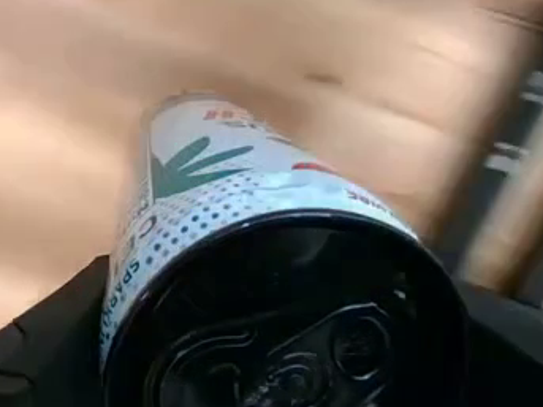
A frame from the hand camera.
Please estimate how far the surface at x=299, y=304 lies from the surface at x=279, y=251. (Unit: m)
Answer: 0.010 metres
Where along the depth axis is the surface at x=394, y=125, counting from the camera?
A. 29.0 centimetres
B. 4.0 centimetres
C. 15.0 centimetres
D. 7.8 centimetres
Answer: A
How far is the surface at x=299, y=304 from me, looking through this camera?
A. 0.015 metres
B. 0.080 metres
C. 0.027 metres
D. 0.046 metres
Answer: B
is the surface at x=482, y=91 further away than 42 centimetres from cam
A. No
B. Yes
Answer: A
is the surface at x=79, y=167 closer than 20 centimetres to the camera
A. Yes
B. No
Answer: B
